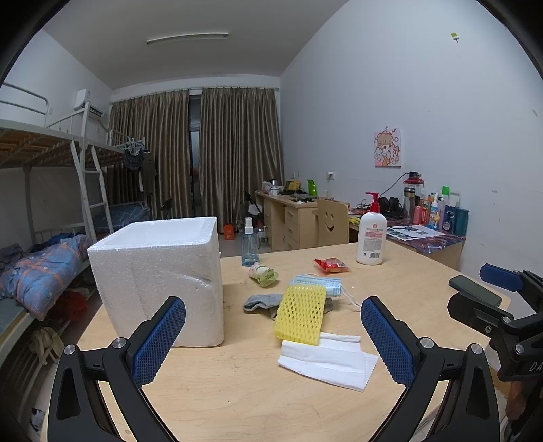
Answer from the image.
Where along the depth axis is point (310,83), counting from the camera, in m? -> 2.277 metres.
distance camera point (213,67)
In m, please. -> 2.724 metres.
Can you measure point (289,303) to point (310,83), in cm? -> 300.2 centimetres.
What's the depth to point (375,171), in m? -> 1.535 metres.
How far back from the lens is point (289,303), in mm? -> 311 millimetres.
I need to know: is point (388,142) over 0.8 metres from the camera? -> Yes.
